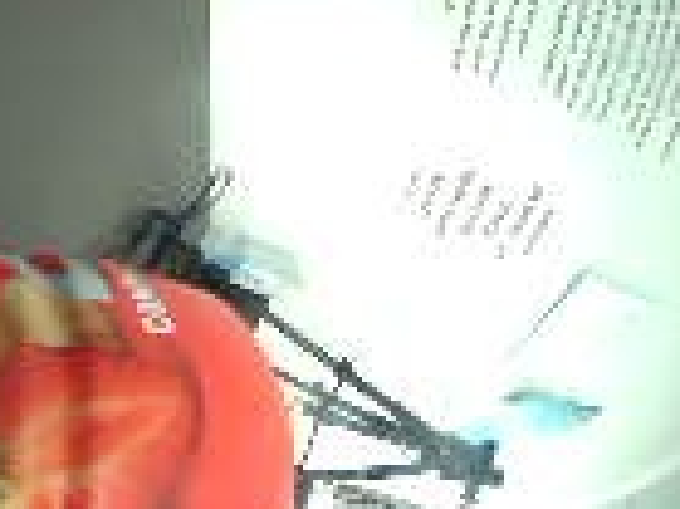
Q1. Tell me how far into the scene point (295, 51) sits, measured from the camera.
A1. 442 mm.

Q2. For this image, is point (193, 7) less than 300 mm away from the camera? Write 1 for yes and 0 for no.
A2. 0

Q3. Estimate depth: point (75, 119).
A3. 239 mm.

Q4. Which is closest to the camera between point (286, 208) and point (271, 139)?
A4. Point (271, 139).

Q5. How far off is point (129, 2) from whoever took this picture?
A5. 255 mm.

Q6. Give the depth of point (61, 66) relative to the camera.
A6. 203 mm.

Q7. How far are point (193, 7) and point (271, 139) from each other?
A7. 229 mm.

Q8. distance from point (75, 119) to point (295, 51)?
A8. 301 mm.

